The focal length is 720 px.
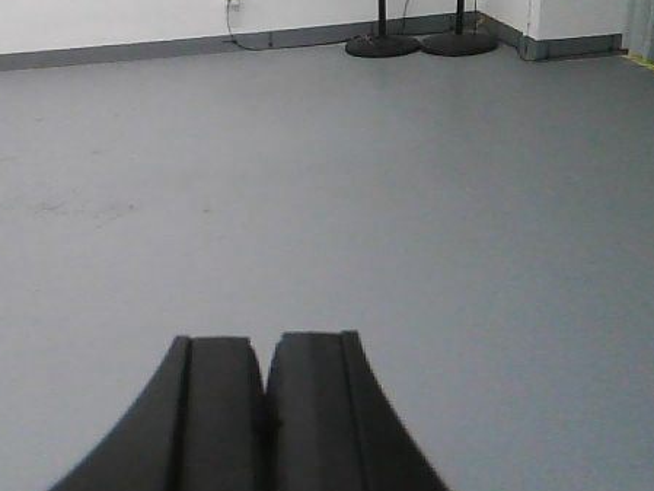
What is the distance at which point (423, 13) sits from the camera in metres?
3.91

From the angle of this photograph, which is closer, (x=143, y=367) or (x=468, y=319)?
(x=143, y=367)

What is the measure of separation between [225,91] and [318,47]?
0.81 meters

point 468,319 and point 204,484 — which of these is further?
point 468,319

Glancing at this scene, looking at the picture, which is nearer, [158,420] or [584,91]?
[158,420]

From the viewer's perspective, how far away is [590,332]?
160.9cm

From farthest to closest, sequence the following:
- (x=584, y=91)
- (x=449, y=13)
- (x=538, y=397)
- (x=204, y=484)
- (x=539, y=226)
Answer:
(x=449, y=13) > (x=584, y=91) > (x=539, y=226) > (x=538, y=397) > (x=204, y=484)

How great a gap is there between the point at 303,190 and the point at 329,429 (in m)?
2.18

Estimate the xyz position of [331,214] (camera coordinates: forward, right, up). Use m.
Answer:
(2.120, 0.013, 0.090)

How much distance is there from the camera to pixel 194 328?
1.61 meters

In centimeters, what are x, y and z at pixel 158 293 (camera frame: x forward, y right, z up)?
(177.7, -42.2, -12.1)

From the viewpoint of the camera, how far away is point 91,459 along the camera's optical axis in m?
0.11

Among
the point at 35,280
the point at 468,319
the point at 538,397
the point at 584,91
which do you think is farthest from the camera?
the point at 584,91

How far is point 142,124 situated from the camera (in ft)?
9.50

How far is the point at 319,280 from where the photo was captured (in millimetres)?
1812

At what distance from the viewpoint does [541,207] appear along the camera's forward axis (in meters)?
2.12

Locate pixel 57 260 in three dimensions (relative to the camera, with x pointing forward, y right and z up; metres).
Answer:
(1.941, -0.744, -0.042)

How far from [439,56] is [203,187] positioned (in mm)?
1750

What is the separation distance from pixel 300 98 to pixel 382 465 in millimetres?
3088

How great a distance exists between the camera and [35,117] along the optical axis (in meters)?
3.04

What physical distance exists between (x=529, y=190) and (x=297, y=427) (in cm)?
220.9

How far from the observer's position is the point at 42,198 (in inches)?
90.65

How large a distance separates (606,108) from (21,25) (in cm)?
288.4
